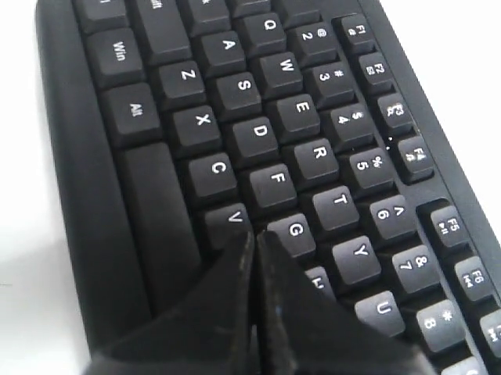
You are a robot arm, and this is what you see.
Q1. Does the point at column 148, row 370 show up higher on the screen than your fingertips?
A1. no

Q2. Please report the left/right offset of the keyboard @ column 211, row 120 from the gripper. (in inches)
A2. left 0.6 inches

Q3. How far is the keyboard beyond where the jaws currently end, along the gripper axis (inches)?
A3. ~1.4 inches

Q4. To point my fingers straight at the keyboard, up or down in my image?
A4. up

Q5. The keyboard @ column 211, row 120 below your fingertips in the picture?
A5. no

